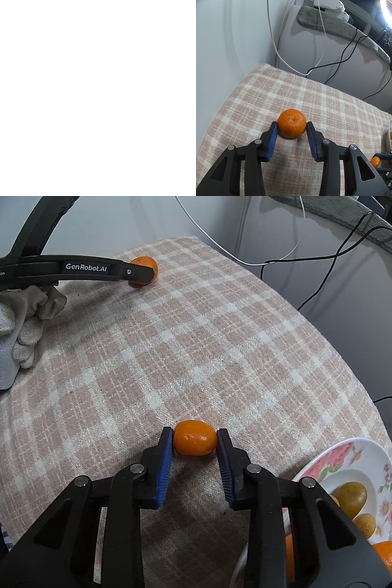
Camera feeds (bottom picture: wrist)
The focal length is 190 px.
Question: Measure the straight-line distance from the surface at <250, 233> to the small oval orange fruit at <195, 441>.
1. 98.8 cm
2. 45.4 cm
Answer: 2

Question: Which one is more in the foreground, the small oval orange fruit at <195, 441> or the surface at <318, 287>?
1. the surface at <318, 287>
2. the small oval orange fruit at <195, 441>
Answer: 2

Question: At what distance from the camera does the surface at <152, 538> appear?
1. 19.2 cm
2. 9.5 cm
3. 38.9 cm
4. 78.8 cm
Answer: 2

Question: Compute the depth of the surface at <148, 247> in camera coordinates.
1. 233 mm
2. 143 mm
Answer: 1

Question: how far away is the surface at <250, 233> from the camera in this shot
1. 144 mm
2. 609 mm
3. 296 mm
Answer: 3

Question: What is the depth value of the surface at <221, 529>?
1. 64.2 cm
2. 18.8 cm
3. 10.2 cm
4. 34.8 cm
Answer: 3

